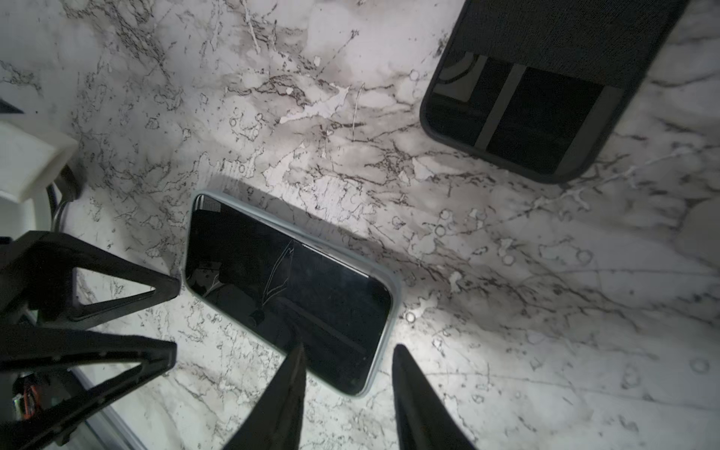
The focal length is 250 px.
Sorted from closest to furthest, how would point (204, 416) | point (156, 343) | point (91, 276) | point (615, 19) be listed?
point (615, 19)
point (156, 343)
point (204, 416)
point (91, 276)

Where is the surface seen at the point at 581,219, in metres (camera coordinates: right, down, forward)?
(0.102, 0.001, 0.110)

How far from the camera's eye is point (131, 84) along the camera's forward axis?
0.692 ft

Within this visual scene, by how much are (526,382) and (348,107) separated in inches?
6.32

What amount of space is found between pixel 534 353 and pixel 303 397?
10.7cm

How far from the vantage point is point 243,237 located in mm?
165

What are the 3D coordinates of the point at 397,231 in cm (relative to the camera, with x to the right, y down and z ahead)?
(2.6, 0.7, 13.9)

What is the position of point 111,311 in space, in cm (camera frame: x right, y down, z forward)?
(-16.8, 6.3, 17.8)

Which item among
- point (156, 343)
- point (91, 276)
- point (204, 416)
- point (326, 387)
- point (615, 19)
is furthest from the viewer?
point (91, 276)

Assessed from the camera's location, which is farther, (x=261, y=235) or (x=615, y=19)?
(x=261, y=235)

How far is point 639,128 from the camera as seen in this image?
103mm

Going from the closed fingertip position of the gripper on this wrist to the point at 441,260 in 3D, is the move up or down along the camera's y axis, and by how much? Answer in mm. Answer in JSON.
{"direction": "up", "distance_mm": 29}

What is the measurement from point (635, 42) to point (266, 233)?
186mm

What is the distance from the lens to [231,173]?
178mm

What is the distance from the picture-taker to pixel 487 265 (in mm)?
124

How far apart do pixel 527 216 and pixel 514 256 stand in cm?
1.9

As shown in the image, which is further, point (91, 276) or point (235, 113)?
point (91, 276)

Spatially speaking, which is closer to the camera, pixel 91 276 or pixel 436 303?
pixel 436 303

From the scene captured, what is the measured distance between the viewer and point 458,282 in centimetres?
12.9

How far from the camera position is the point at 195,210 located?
17.7 cm

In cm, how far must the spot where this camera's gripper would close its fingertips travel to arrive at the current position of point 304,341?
6.9

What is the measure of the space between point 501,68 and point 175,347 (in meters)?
0.215

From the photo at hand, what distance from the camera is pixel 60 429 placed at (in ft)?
0.383

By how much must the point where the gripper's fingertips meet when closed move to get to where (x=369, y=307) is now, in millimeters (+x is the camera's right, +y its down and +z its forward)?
(12, -4, 44)

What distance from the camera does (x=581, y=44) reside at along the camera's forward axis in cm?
10.0

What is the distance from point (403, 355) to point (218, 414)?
0.188 m

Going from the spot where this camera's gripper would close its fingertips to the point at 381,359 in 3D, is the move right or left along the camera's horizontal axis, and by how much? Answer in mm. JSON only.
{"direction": "right", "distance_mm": 20}
